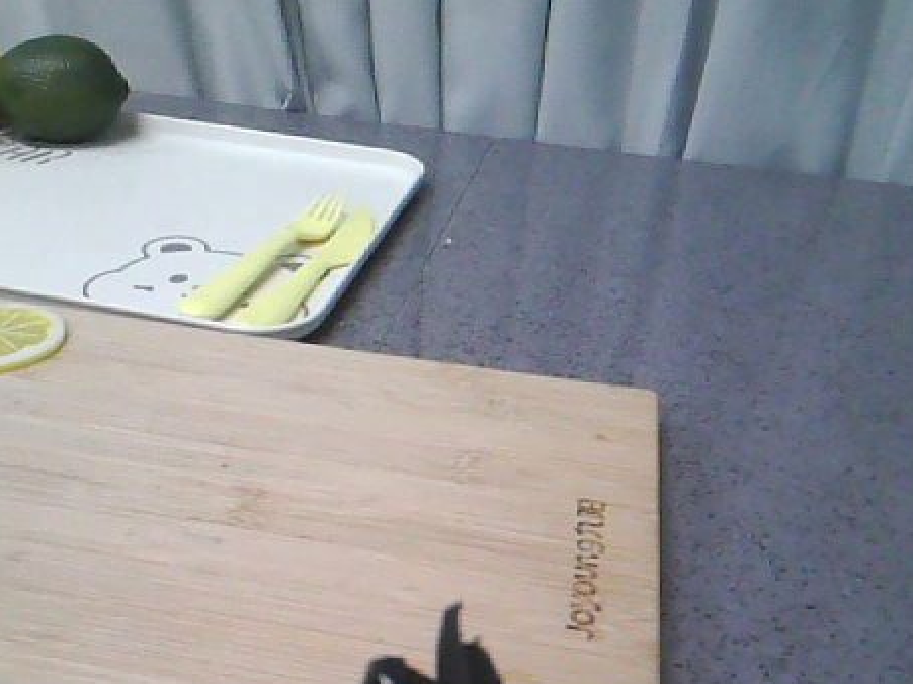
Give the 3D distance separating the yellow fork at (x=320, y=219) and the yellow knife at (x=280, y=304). 11.1 cm
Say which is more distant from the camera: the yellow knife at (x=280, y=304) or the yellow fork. the yellow fork
